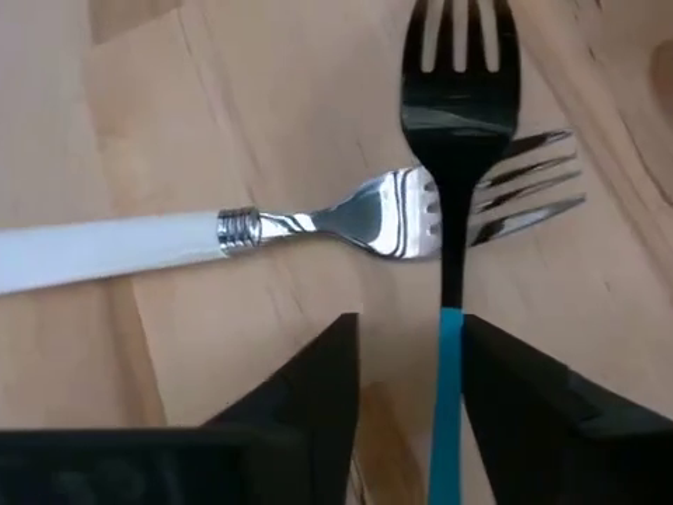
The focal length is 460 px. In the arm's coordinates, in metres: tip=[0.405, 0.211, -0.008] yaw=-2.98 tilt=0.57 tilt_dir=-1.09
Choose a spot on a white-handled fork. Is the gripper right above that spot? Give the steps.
White-handled fork: at (3, 261)
Spot straight below the gripper: (416, 330)
Gap right in the image: about -0.119 m
Gap up in the image: about 0.019 m
Image right, in the arm's axes = (cos(yaw), sin(yaw)) = (cos(-2.98), sin(-2.98)) = (-0.987, -0.161)
Image up, in the arm's axes = (-sin(yaw), cos(yaw)) = (0.161, -0.987)
Move = gap right * image right + gap up * image up = -0.119 * (-0.987, -0.161) + 0.019 * (0.161, -0.987) = (0.121, 0.000) m
Goal = tip + move = (0.405, 0.211) + (0.121, 0.000) = (0.526, 0.211) m
Length of the move = sqrt(0.121^2 + 0.000^2) = 0.121 m
Lined up (within 0.02 m)? 0.121 >= 0.02, so no
